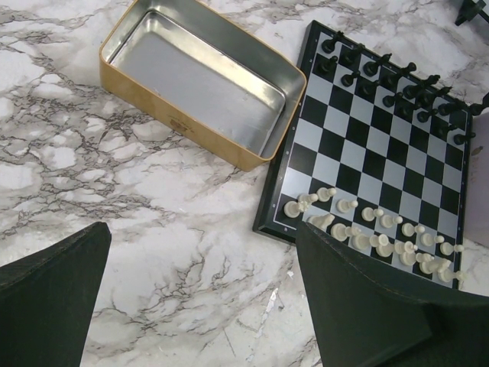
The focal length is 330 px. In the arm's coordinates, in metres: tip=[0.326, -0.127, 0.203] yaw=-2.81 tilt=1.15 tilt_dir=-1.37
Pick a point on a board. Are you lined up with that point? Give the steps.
Board: at (357, 148)
Where the gripper would land if it went straight down: (153, 253)
Offset right in the image ≈ 0.237 m
Offset up in the image ≈ 0.128 m
Image right, in the arm's axes = (cos(yaw), sin(yaw)) = (cos(-2.81), sin(-2.81)) = (-0.946, -0.326)
Image up, in the arm's axes = (-sin(yaw), cos(yaw)) = (0.326, -0.946)
Move = offset right × image right + offset up × image up = 0.237 × (-0.946, -0.326) + 0.128 × (0.326, -0.946) = (-0.182, -0.198) m
New position = tip + move = (0.326, -0.127) + (-0.182, -0.198) = (0.144, -0.325) m
Distance to move = √((-0.182)² + (-0.198)²) = 0.269 m
Lined up (within 0.02 m)? 0.269 ≥ 0.02, so no
